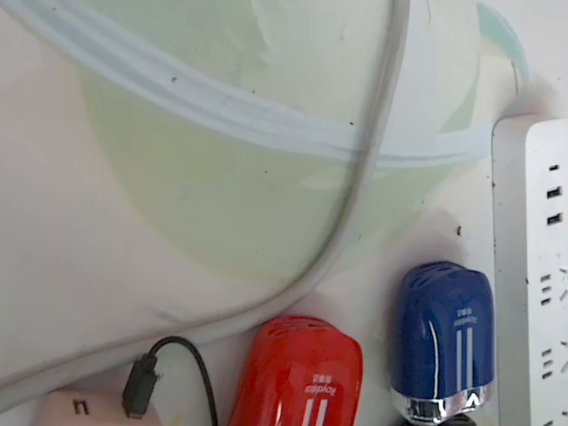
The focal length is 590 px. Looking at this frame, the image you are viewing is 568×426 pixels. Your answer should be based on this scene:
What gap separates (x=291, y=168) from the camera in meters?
0.26

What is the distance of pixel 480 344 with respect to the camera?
0.934ft

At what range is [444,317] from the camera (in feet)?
0.90

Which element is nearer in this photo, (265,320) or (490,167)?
(265,320)

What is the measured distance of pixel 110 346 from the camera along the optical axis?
0.24 meters

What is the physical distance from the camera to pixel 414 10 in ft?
0.90

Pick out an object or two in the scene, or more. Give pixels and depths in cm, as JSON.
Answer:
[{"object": "red shaver", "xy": [290, 408], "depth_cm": 24.7}, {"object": "white power strip", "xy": [537, 302], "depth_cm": 31.0}]

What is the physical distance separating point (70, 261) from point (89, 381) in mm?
44

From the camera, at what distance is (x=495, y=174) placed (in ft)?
1.03

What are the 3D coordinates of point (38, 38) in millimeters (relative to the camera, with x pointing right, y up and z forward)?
(-84, 58, 214)

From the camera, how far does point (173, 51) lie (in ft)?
0.76

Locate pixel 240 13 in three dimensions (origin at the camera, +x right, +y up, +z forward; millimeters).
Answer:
(-17, 78, 240)

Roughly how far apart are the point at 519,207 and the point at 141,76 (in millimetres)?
199

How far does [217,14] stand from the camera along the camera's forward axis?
237mm

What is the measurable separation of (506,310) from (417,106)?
0.12 m

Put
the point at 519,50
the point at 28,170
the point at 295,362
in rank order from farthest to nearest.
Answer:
the point at 519,50, the point at 295,362, the point at 28,170

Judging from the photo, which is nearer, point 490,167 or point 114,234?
point 114,234

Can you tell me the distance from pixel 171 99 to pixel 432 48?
132 mm
